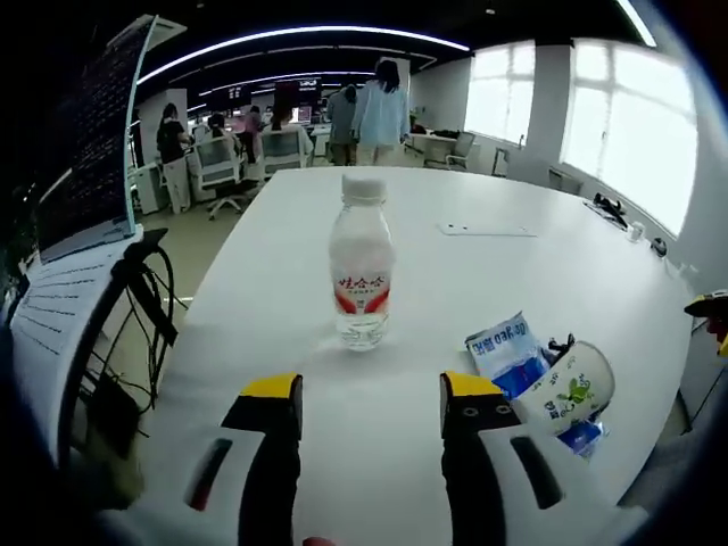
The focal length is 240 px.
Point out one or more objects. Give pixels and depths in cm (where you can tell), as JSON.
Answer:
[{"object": "paper cup", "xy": [575, 389]}, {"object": "white table", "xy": [478, 273], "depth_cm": 36.6}, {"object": "clear water bottle", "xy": [362, 275]}]

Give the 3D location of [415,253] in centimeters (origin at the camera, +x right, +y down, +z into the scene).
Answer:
(7.7, -2.9, 40.6)

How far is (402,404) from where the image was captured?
19.7cm

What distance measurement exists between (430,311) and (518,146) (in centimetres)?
364.7

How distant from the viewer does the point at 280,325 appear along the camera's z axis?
265 mm

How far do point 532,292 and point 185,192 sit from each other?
3369mm

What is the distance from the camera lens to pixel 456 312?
0.296m

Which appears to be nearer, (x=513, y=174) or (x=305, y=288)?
(x=305, y=288)

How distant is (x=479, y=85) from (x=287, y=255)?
15.653 feet

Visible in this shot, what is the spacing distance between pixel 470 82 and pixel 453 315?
5.057 meters

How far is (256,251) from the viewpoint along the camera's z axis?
1.276 feet

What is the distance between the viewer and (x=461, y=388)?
8.5 centimetres

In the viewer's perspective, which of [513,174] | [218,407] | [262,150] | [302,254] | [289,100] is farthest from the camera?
[289,100]

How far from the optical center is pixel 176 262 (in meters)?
1.577

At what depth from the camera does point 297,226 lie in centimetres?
46.7

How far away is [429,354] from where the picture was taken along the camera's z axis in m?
0.244

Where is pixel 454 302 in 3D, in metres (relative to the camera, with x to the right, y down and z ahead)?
(0.114, 0.043, 0.312)

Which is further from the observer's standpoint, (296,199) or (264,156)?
(264,156)
